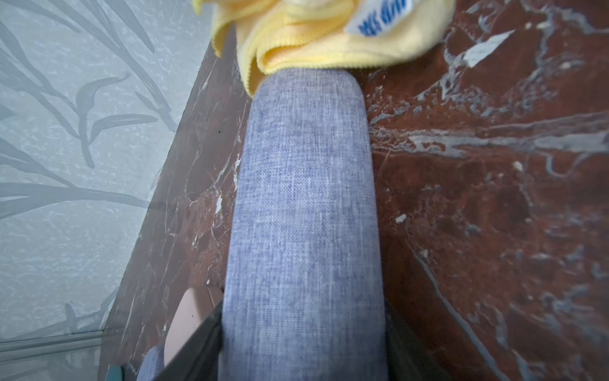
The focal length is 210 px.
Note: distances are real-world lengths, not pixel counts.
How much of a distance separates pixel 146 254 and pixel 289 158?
491 mm

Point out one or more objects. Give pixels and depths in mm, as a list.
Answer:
- blue-grey fabric eyeglass case [303, 204]: 84 mm
- crumpled yellow cloth [330, 36]: 105 mm

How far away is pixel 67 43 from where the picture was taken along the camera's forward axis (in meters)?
0.40

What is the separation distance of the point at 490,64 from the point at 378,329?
0.11 m

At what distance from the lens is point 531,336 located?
66 mm

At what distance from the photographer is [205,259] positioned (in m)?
0.24

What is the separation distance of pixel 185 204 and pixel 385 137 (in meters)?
0.32

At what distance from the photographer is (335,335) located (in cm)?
7.0

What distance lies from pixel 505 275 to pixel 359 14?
11.4cm

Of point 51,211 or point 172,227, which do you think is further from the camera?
point 51,211

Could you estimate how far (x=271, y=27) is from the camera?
0.11 m

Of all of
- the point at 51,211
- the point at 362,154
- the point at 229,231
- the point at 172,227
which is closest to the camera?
the point at 362,154

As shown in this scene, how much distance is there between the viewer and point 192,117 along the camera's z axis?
0.43m

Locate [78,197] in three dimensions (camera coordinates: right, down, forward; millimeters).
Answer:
(-515, 18, 486)

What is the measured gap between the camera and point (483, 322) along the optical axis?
0.243 ft

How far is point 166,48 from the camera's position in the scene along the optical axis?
478 mm

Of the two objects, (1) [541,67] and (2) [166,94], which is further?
(2) [166,94]

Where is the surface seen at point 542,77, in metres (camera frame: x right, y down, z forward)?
(0.088, -0.039, 0.078)
